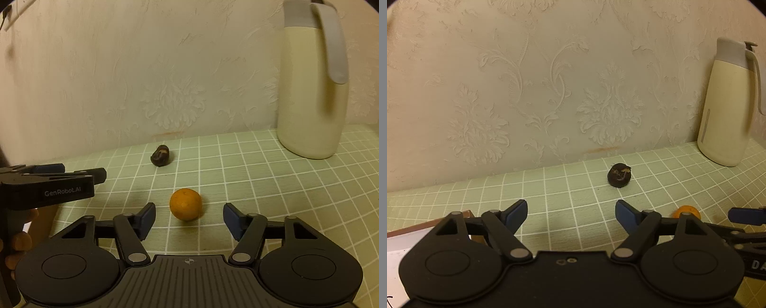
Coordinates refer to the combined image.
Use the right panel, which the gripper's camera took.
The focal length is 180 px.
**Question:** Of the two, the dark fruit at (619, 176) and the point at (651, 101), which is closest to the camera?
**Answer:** The dark fruit at (619, 176).

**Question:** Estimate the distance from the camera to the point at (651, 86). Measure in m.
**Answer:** 0.302 m.

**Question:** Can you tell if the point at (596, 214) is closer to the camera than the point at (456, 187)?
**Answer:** Yes.

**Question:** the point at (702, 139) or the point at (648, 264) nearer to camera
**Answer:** The point at (648, 264).

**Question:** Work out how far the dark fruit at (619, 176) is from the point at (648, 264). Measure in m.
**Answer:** 0.220 m.

